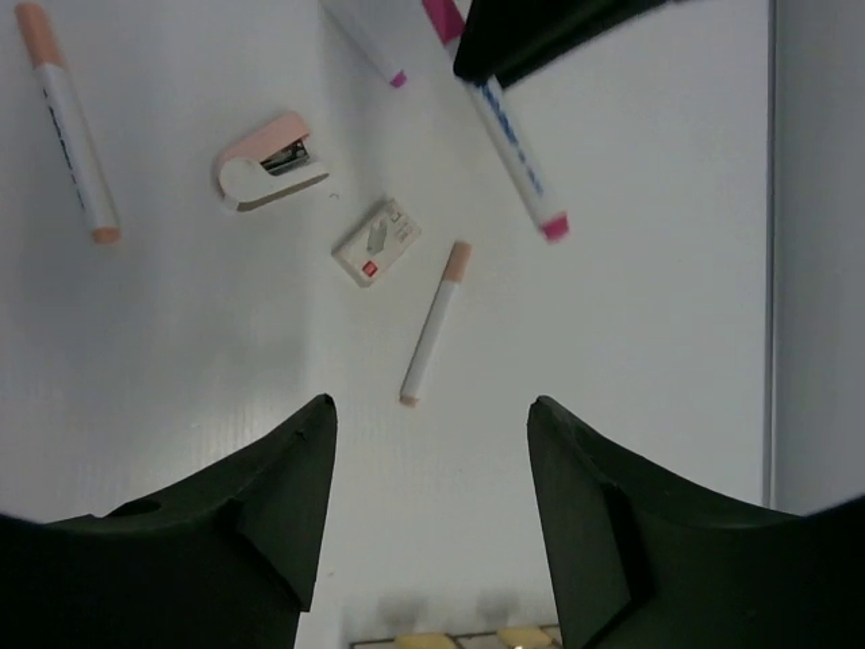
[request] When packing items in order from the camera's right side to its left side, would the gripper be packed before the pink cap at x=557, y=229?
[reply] no
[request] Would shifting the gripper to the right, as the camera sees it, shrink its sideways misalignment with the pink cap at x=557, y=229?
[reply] yes
